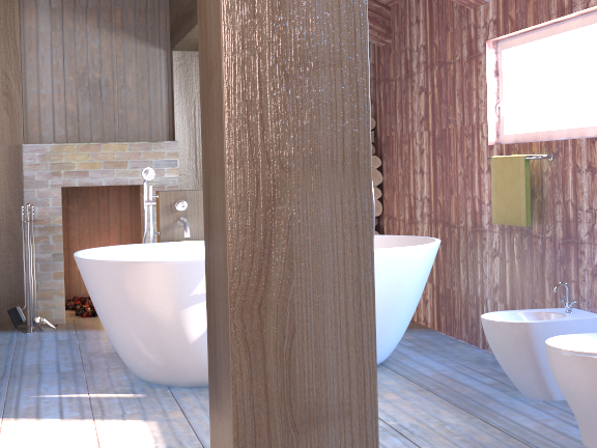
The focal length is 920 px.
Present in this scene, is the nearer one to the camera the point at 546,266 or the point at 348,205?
the point at 348,205

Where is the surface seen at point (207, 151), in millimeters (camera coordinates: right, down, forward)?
(-168, -133, 1689)

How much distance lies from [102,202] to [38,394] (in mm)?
3689

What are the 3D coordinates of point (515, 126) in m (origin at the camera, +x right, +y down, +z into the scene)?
(1.22, -0.55, 5.24)

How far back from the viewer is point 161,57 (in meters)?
6.88

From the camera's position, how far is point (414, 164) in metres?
6.29

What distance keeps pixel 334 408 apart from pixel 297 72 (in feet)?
1.88

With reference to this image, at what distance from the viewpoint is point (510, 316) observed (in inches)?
171

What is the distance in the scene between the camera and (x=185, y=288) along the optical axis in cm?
430

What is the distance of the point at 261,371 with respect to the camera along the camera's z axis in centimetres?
155

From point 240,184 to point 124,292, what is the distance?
9.62 feet

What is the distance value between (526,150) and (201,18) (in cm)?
338

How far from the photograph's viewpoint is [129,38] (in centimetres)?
681

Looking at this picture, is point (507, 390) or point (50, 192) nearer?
point (507, 390)

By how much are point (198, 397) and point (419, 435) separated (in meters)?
1.15

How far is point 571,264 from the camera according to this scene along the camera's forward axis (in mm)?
4438

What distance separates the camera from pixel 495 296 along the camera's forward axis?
521 centimetres

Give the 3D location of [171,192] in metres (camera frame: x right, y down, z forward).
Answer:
(-0.76, -0.19, 5.46)

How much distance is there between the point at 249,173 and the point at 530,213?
335cm

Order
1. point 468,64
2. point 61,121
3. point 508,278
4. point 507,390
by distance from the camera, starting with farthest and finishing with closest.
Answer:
point 61,121, point 468,64, point 508,278, point 507,390

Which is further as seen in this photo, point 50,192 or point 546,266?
point 50,192

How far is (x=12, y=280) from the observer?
658 centimetres

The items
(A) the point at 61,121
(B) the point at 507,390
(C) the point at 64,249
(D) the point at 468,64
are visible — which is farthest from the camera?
(C) the point at 64,249
